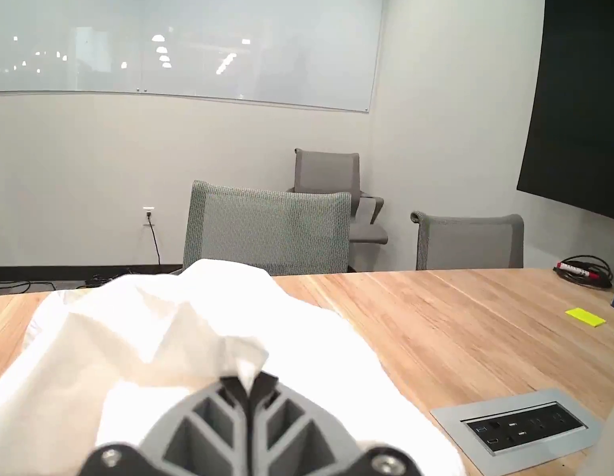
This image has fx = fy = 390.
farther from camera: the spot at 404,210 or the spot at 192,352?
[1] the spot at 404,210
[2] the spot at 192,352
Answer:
[1] the spot at 404,210
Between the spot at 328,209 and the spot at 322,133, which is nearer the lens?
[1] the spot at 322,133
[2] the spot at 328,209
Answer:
[2] the spot at 328,209
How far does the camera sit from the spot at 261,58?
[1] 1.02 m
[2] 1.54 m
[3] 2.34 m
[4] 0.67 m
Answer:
[3] 2.34 m
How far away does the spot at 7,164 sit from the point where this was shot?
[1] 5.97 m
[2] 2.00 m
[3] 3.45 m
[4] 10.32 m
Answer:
[2] 2.00 m
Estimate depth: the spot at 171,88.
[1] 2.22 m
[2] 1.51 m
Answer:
[1] 2.22 m
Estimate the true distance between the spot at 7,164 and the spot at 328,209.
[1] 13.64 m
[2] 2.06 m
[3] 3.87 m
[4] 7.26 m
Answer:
[2] 2.06 m
